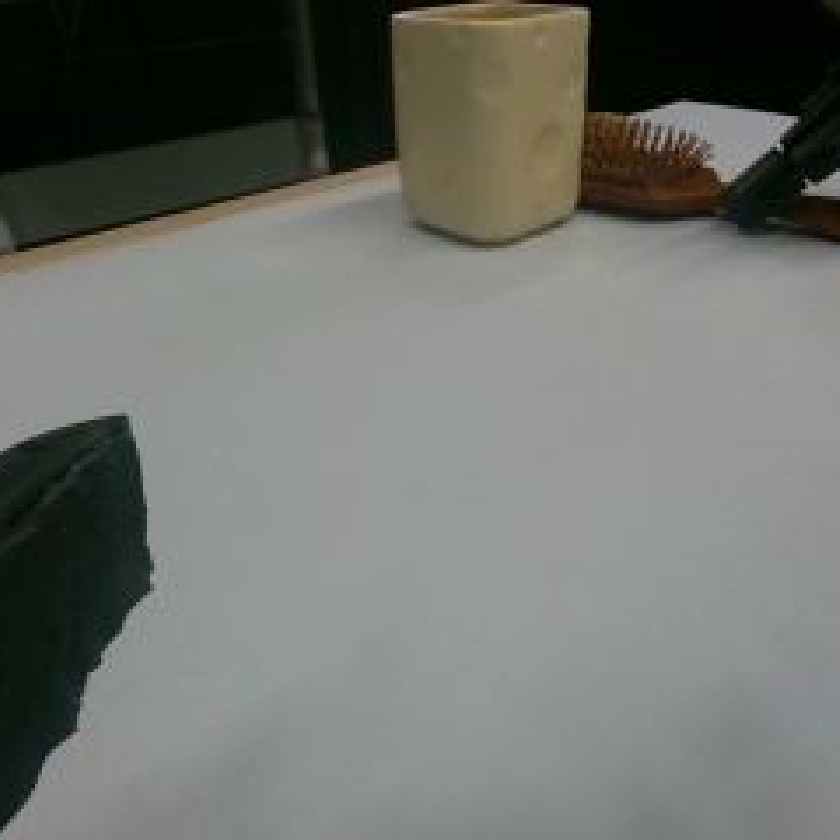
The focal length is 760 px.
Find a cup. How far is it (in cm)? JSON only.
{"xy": [491, 117], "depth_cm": 37.2}
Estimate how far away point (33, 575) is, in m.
0.07
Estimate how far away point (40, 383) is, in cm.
30.6
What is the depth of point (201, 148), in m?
1.73
